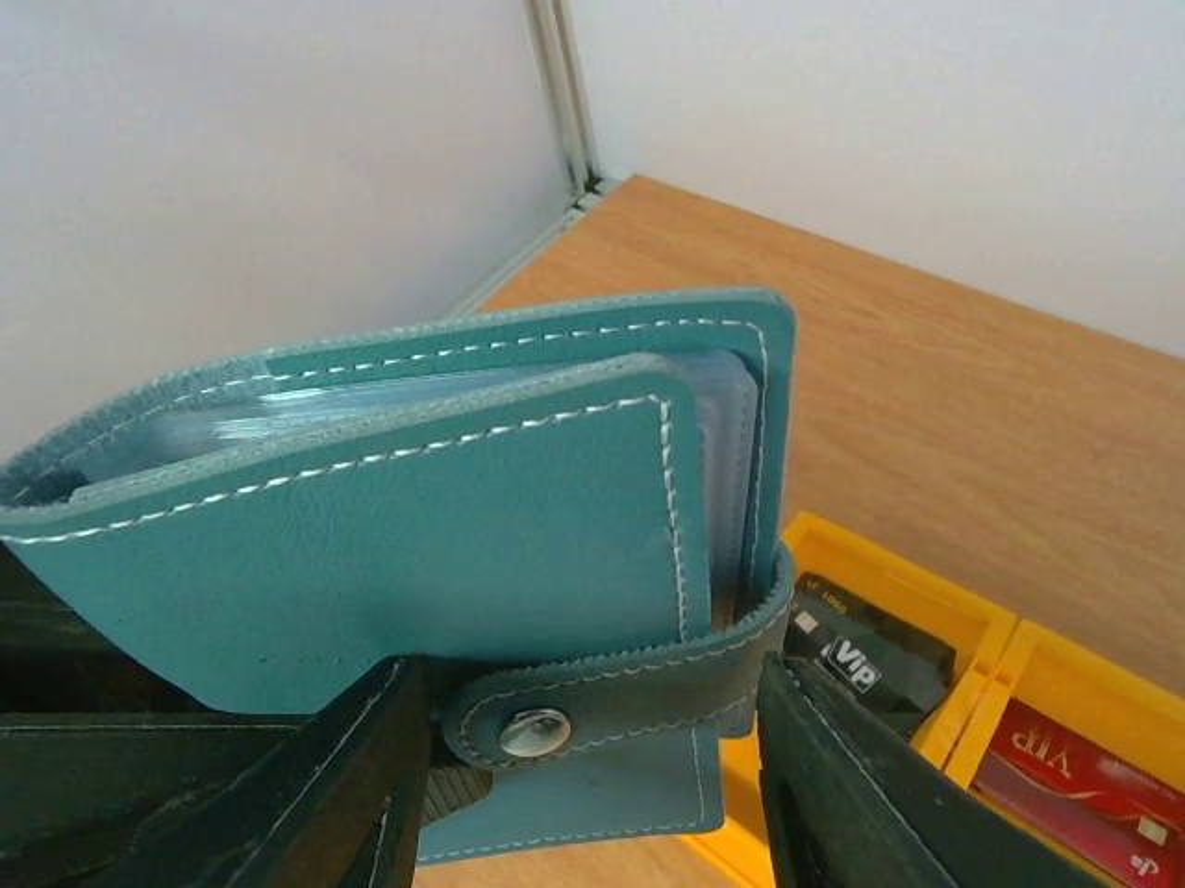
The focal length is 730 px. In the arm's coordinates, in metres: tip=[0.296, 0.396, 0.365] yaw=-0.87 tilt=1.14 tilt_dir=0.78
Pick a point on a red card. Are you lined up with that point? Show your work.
Red card: pixel (1084, 768)
Where the gripper would land if lowered vertically: (592, 696)
Error right in the image: about 0.193 m
Error up in the image: about 0.067 m (measured parallel to the ground, though from here the point appears below the landing spot)
Image right, in the arm's axes = (cos(yaw), sin(yaw)) = (cos(-0.87), sin(-0.87)) = (0.645, -0.764)
Image up, in the arm's axes = (-sin(yaw), cos(yaw)) = (0.764, 0.645)
Move = error right * image right + error up * image up = 0.193 * (0.645, -0.764) + 0.067 * (0.764, 0.645) = (0.176, -0.104) m
New position = tip + move = (0.296, 0.396) + (0.176, -0.104) = (0.472, 0.292) m
Distance to move = sqrt(0.176^2 + (-0.104)^2) = 0.204 m
Lined up (within 0.02 m)? 0.204 >= 0.02, so no
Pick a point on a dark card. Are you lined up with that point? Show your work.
Dark card: pixel (856, 663)
Where the gripper would land if lowered vertically: (592, 696)
Error right in the image: about 0.089 m
Error up in the image: about 0.121 m
Image right, in the arm's axes = (cos(yaw), sin(yaw)) = (cos(-0.87), sin(-0.87)) = (0.645, -0.764)
Image up, in the arm's axes = (-sin(yaw), cos(yaw)) = (0.764, 0.645)
Move = error right * image right + error up * image up = 0.089 * (0.645, -0.764) + 0.121 * (0.764, 0.645) = (0.150, 0.010) m
New position = tip + move = (0.296, 0.396) + (0.150, 0.010) = (0.446, 0.406) m
Distance to move = sqrt(0.150^2 + 0.010^2) = 0.150 m
Lined up (within 0.02 m)? 0.150 >= 0.02, so no
